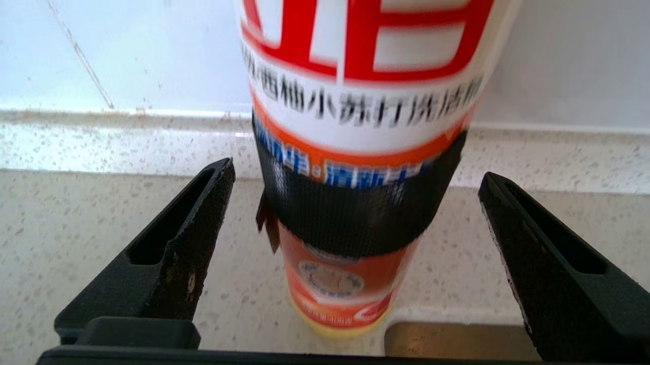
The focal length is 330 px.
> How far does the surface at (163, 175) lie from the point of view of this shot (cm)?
The camera is 23.5 centimetres from the surface at (163, 175).
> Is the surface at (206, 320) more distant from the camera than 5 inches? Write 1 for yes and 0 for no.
1
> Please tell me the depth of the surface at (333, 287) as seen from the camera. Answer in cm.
I'd say 10.9 centimetres.
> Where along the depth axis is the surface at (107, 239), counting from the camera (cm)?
I'd say 20.2 centimetres.
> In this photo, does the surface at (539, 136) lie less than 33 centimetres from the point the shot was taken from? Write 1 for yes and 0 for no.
1
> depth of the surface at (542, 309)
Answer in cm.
Roughly 8.1 centimetres from the viewpoint.
